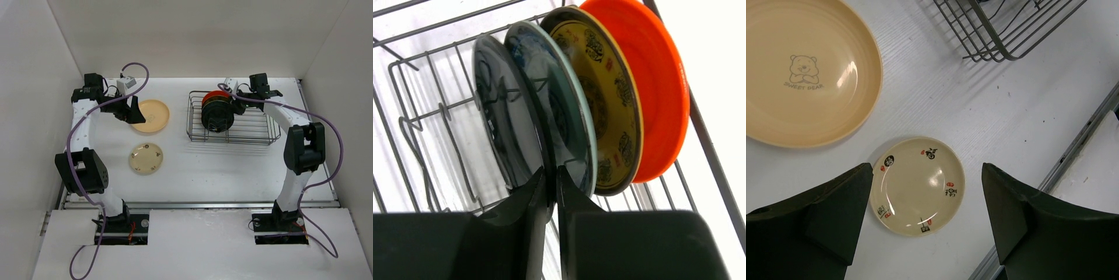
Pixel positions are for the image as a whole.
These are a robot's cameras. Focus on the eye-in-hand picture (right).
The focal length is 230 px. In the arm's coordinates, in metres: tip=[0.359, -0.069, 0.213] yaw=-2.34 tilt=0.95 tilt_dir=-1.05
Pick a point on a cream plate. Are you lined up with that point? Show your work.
Cream plate: at (917, 185)
Spot straight below the gripper: (883, 155)
Offset right in the image ≈ 0.054 m
Offset up in the image ≈ -0.049 m
Image right, in the arm's axes = (cos(yaw), sin(yaw)) = (cos(-2.34), sin(-2.34)) = (-0.696, -0.718)
Image up, in the arm's axes = (-sin(yaw), cos(yaw)) = (0.718, -0.696)
Move = offset right × image right + offset up × image up = 0.054 × (-0.696, -0.718) + (-0.049) × (0.718, -0.696) = (-0.073, -0.005) m
Goal = tip + move = (0.359, -0.069) + (-0.073, -0.005) = (0.286, -0.074) m
Distance to move = √((-0.073)² + (-0.005)²) = 0.073 m
Lined up (within 0.02 m)? 0.073 ≥ 0.02, so no
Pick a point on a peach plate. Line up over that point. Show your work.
Peach plate: at (804, 70)
Spot straight below the gripper: (883, 155)
Offset right in the image ≈ -0.101 m
Offset up in the image ≈ 0.113 m
Image right, in the arm's axes = (cos(yaw), sin(yaw)) = (cos(-2.34), sin(-2.34)) = (-0.696, -0.718)
Image up, in the arm's axes = (-sin(yaw), cos(yaw)) = (0.718, -0.696)
Move = offset right × image right + offset up × image up = -0.101 × (-0.696, -0.718) + 0.113 × (0.718, -0.696) = (0.151, -0.006) m
Goal = tip + move = (0.359, -0.069) + (0.151, -0.006) = (0.510, -0.075) m
Distance to move = √(0.151² + (-0.006)²) = 0.151 m
Lined up before the move (within 0.02 m)? 0.151 ≥ 0.02, so no
